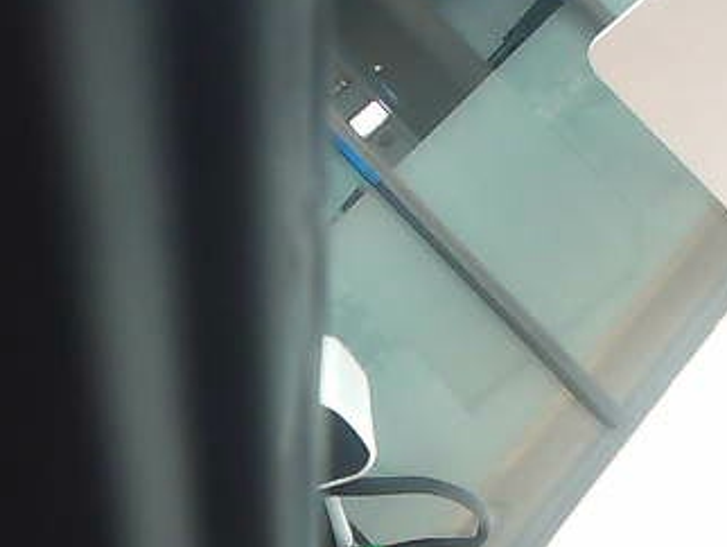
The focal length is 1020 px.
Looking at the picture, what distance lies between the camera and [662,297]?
360.0 cm

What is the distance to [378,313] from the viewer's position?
3.493 m

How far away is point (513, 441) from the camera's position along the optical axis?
11.546 ft

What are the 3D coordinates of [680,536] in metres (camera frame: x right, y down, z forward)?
(0.265, 0.219, 0.875)

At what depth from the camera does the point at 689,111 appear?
989mm

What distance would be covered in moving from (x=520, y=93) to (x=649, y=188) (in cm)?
56.4

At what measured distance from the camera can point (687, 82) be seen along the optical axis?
37.83 inches

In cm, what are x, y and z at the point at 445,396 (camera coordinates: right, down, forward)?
(27.9, 41.6, 350.4)

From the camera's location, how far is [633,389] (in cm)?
357.0

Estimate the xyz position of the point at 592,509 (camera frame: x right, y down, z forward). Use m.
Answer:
(0.232, 0.238, 1.056)

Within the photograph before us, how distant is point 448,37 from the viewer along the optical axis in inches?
139.44

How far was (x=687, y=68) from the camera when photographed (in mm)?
948

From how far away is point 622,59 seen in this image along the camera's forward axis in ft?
3.267
